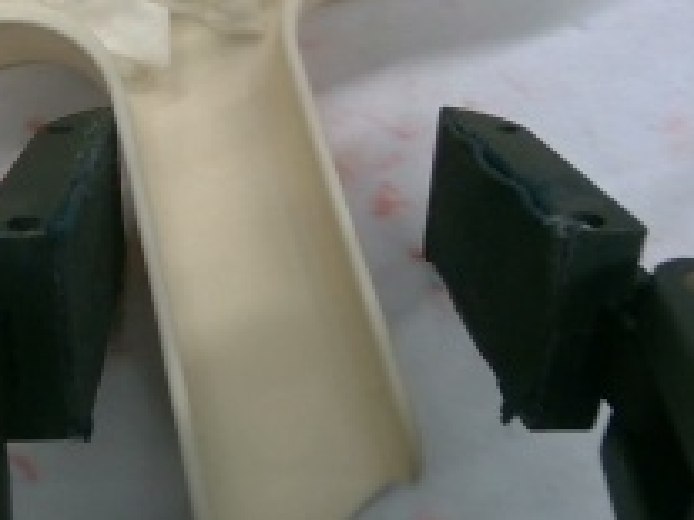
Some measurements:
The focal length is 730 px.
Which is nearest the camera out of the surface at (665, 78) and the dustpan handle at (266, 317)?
The dustpan handle at (266, 317).
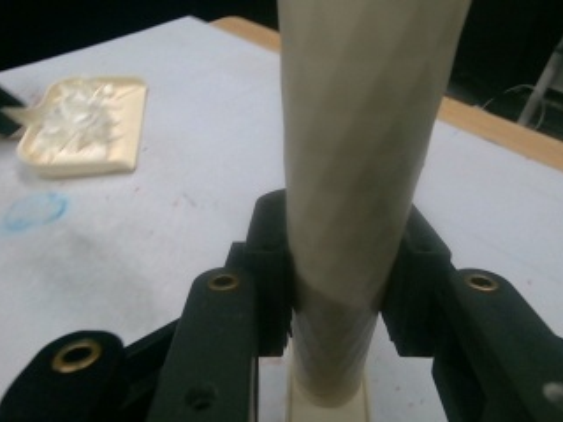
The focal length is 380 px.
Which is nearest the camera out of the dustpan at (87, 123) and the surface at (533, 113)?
The dustpan at (87, 123).
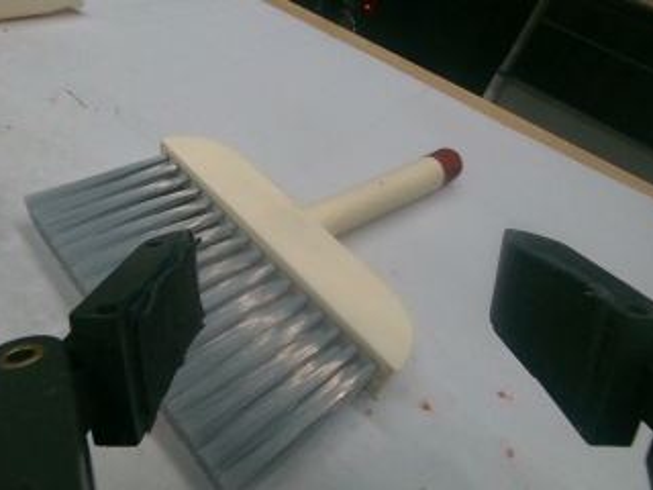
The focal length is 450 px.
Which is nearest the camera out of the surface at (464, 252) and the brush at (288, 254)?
The brush at (288, 254).
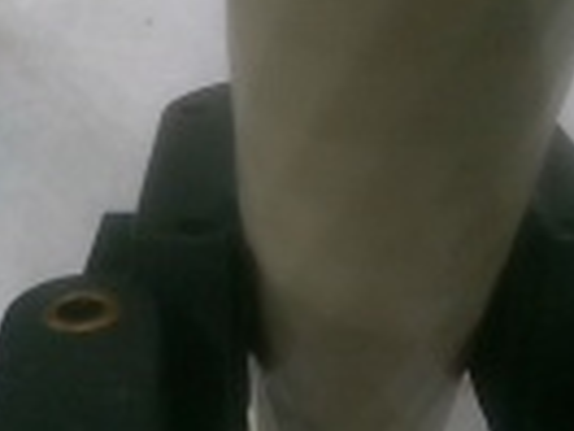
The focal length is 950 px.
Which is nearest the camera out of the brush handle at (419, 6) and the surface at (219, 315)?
The brush handle at (419, 6).
